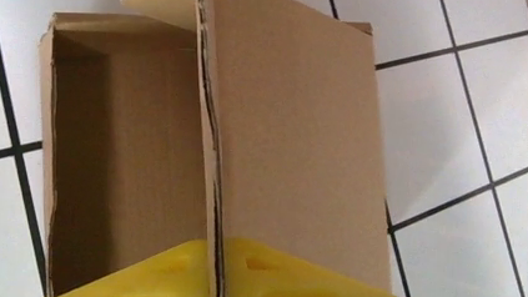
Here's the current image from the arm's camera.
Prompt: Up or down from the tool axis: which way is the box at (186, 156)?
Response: Down

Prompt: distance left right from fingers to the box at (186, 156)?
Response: Left 0.012m

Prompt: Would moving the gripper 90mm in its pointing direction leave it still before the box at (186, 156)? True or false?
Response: True

